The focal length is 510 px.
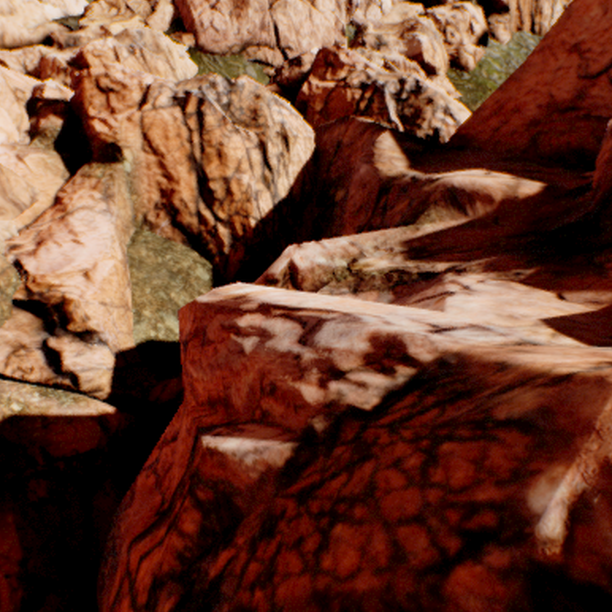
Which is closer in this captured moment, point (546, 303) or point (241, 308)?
point (241, 308)

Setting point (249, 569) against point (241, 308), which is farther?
point (241, 308)

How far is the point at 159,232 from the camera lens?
78.1 ft

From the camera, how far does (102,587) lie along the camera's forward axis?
31.5ft

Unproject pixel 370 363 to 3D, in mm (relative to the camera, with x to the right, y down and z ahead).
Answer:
(885, 826, 7023)

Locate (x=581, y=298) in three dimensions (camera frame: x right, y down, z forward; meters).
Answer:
(5.43, -0.10, 10.22)

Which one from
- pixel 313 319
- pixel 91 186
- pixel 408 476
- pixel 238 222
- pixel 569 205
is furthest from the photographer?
pixel 238 222

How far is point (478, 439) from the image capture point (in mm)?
4446

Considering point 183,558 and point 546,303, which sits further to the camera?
point 546,303

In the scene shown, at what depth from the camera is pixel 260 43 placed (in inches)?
1453

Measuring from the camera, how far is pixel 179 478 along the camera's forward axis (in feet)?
27.8

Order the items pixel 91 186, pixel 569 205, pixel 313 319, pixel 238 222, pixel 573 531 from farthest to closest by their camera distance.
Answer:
pixel 238 222 → pixel 91 186 → pixel 569 205 → pixel 313 319 → pixel 573 531

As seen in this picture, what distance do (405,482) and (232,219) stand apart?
2094 cm

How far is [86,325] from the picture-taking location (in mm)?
16769

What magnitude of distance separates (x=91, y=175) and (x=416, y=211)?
48.0ft

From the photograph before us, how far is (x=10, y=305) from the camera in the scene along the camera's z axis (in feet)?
54.7

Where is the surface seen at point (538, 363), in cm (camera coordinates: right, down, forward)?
(232, 60, 512)

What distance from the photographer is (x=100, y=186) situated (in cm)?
2211

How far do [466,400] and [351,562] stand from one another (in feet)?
6.68

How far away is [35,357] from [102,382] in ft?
7.57

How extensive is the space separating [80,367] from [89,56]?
20.7 metres

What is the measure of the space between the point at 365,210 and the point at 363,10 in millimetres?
34677

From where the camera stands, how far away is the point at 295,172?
2715 centimetres
